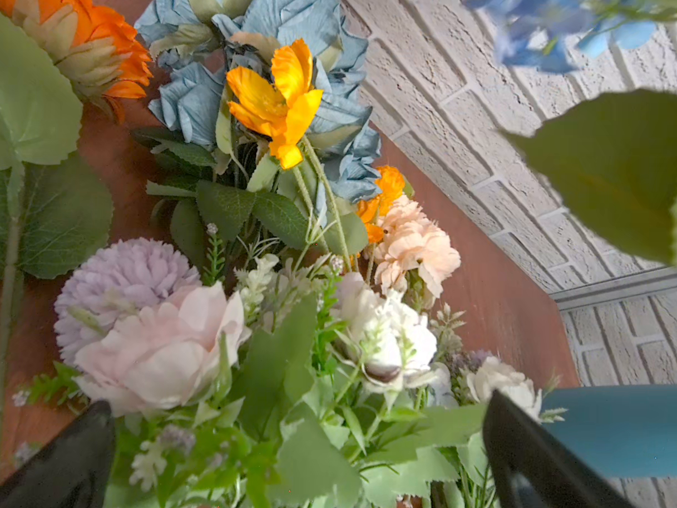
**For someone opposite the camera, to bring the white bloom seen at x=494, y=378 closer to the green stem seen at x=12, y=276, should I say move it to your right or left?
A: right B: left**
A: right

**A lid slides in horizontally and hides the white bloom seen at x=494, y=378 only after hiding the green stem seen at x=12, y=276. From which side of the image does it enter: right or left?
A: left B: right**
A: left

**Moving the green stem seen at x=12, y=276 and the white bloom seen at x=494, y=378 only sideways so that one eclipses the other as seen from the camera, which gets eclipsed, the white bloom seen at x=494, y=378 or the green stem seen at x=12, y=276?
A: the white bloom B: the green stem**
A: the white bloom

